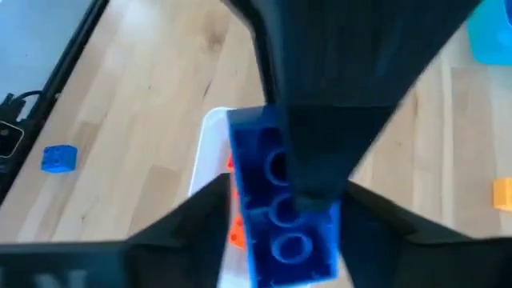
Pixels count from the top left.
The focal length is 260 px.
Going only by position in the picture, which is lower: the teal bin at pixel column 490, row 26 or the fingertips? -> the fingertips
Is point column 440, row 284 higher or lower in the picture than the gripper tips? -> lower
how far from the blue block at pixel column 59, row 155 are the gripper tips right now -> about 360 millimeters
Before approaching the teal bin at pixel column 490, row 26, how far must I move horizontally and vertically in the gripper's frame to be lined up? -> right: 285 millimeters; up: 79 millimeters
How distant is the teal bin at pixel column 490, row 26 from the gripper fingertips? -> about 397 millimeters
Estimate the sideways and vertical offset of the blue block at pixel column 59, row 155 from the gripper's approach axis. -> left: 273 millimeters; down: 80 millimeters
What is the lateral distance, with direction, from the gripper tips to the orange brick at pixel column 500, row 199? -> right: 263 millimeters
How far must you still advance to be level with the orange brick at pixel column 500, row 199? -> about 155 millimeters
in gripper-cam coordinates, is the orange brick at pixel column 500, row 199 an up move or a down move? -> down
